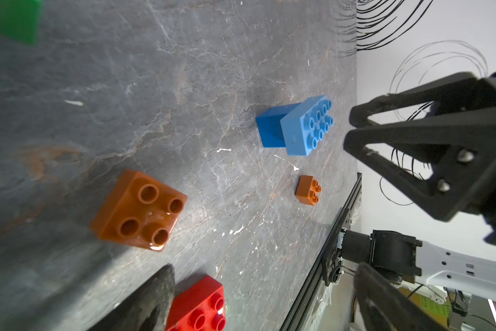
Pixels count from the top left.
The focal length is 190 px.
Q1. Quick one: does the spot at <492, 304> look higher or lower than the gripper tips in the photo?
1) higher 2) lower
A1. 2)

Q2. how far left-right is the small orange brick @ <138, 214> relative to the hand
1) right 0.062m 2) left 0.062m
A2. 2)

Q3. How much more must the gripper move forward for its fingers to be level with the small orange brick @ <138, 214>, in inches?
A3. 0.4in.

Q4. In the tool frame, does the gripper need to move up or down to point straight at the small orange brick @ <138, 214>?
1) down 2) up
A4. 2)

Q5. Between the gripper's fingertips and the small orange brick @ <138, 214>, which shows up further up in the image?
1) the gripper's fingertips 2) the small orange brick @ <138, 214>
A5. 2)

